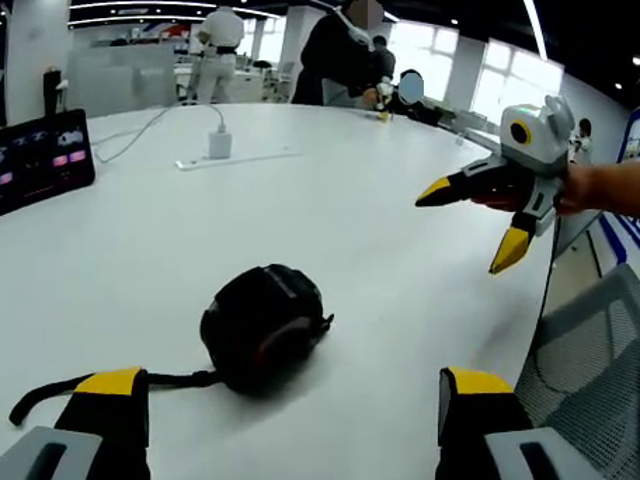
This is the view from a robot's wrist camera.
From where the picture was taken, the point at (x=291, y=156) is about 641 millimetres away.
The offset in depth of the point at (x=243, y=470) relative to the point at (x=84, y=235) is -141 millimetres.
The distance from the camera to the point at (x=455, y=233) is 488 millimetres.
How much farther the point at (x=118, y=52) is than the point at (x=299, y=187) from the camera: 236 millimetres.
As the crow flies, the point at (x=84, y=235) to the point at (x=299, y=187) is 351 millimetres.
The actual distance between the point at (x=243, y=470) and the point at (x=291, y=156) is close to 600 millimetres.
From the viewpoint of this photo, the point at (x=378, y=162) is 738 millimetres away.
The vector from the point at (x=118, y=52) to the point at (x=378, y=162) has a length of 1016 millimetres.
